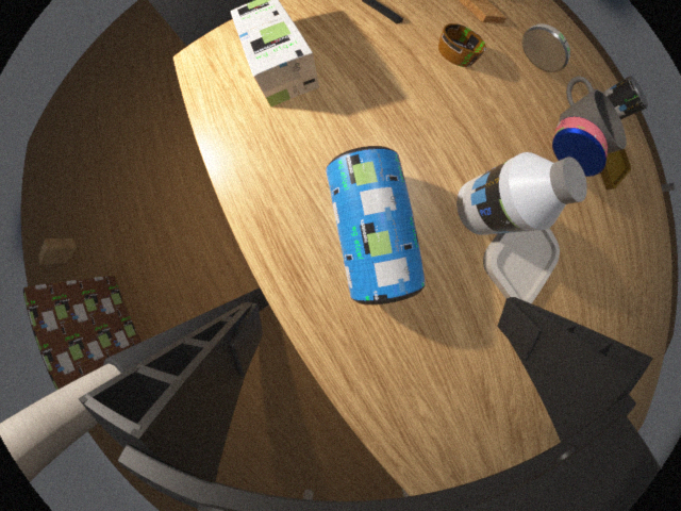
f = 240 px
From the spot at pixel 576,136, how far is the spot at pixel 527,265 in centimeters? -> Approx. 18.2 cm.
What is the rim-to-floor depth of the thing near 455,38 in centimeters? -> Approx. 2.9 cm.
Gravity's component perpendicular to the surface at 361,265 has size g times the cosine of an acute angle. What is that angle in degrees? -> Approx. 39°.
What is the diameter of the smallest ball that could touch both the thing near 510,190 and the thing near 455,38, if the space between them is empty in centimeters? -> Approx. 16.8 cm.
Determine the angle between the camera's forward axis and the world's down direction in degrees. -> Approx. 3°.
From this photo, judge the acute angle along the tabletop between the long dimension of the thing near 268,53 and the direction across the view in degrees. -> Approx. 68°.
